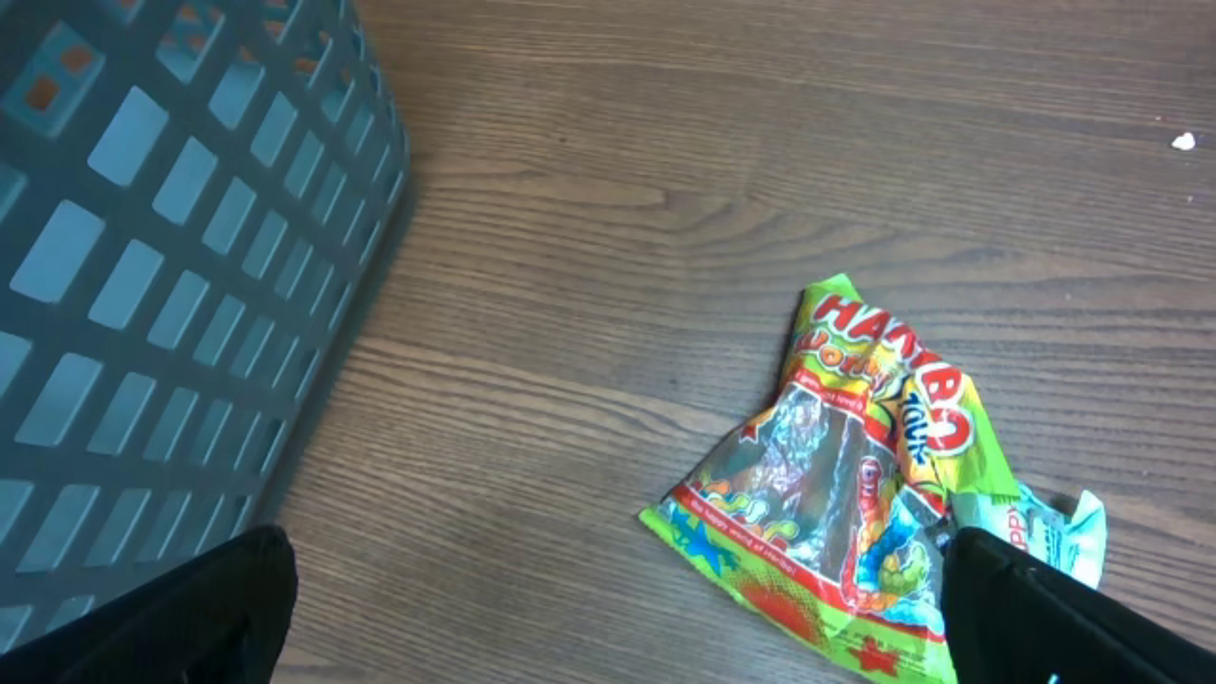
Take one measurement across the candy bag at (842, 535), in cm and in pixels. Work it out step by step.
Physical size ~ 13.4 cm
Edges: (778, 623), (960, 375)
Size in the image = sqrt((960 - 778)**2 + (623 - 375)**2) = 308 px
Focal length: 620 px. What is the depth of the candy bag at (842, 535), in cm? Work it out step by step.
Distance from the camera = focal length * physical size / size in the image = 620 * 13.4 / 308 = 27.0 cm
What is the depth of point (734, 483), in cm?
27.9
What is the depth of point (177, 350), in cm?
20.9
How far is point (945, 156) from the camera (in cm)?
35.2
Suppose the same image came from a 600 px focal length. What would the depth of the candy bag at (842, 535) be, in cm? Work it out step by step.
Distance from the camera = focal length * physical size / size in the image = 600 * 13.4 / 308 = 26.1 cm
